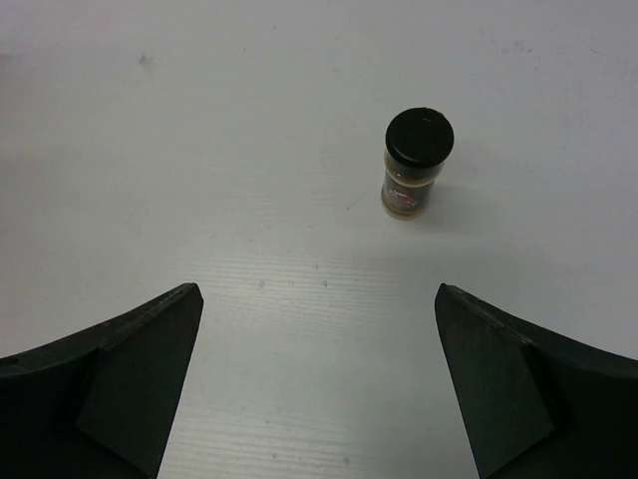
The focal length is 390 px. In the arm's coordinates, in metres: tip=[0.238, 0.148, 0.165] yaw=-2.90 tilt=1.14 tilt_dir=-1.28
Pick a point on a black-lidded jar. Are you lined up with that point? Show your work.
Black-lidded jar: pixel (420, 135)
Spot straight below the gripper: (344, 322)
Error right in the picture ≈ 0.054 m
Error up in the picture ≈ 0.102 m
Picture right, in the arm's axes = (cos(yaw), sin(yaw)) = (cos(-2.90), sin(-2.90)) = (-0.971, -0.239)
Picture up, in the arm's axes = (-sin(yaw), cos(yaw)) = (0.239, -0.971)
Move = error right · picture right + error up · picture up = 0.054 · (-0.971, -0.239) + 0.102 · (0.239, -0.971) = (-0.028, -0.112) m
Goal = tip + move = (0.238, 0.148) + (-0.028, -0.112) = (0.210, 0.036) m
Distance to move = √((-0.028)² + (-0.112)²) = 0.115 m
Lined up (within 0.02 m)? 0.115 ≥ 0.02, so no
